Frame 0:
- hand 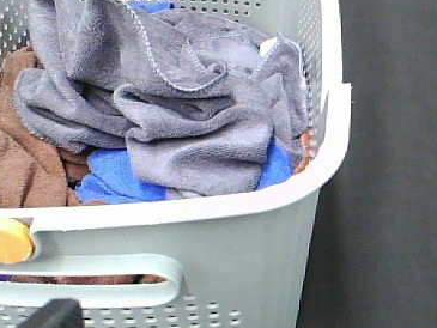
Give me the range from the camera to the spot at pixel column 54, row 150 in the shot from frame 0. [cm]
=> 43.3 centimetres
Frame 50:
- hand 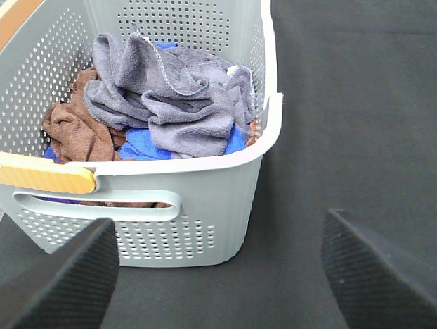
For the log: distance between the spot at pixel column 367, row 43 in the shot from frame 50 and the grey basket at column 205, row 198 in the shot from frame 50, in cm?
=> 54.9 centimetres
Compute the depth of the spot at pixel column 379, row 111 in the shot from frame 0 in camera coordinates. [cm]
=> 52.9 centimetres
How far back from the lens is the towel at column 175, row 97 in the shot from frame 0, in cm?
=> 39.0 centimetres
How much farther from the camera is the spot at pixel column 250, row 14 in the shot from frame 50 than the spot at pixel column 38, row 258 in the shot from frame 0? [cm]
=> 23.3 centimetres
